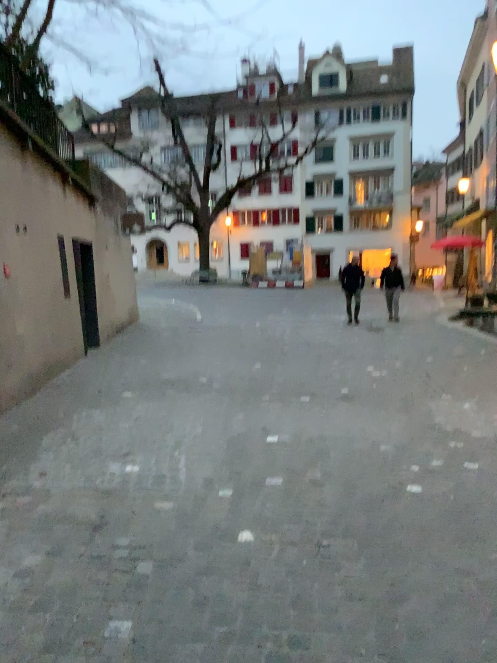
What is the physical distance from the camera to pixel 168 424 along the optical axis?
4.66m

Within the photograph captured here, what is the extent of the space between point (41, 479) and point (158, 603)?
160 cm

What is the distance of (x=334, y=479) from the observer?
3.50 meters

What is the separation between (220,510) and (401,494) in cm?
108

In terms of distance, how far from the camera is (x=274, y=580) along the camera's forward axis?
239 cm

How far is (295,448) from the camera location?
409 cm

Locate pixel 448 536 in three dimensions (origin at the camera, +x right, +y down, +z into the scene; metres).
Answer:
(1.00, 1.06, 2.75)

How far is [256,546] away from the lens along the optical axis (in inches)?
105

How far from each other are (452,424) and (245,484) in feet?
6.71

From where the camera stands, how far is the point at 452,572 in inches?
95.8

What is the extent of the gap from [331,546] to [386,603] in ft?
1.54

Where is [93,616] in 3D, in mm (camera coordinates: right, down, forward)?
(-601, 1138, 2143)

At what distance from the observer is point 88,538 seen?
8.96ft

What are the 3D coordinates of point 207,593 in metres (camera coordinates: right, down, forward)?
(-0.17, 1.12, 2.30)

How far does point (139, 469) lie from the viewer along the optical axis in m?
3.67

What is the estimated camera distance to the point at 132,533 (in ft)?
9.13
